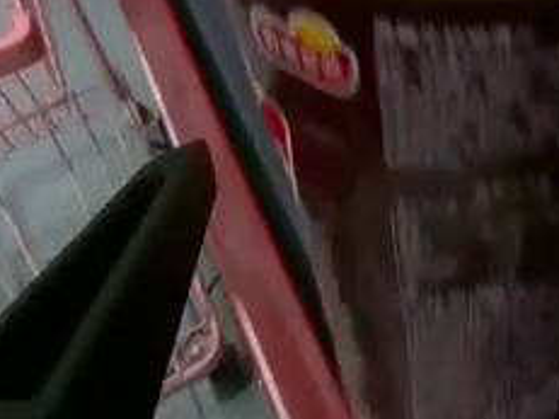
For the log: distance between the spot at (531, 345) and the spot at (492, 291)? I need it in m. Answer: I get 0.017 m.
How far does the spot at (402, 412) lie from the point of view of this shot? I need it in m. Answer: Somewhere near 0.142 m.
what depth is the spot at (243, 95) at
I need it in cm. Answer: I'd say 34.6 cm.
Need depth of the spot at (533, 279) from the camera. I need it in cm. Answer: Depth: 10.5 cm.
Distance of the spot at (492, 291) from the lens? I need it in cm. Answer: The depth is 10.7 cm.
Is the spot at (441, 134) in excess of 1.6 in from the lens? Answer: Yes.
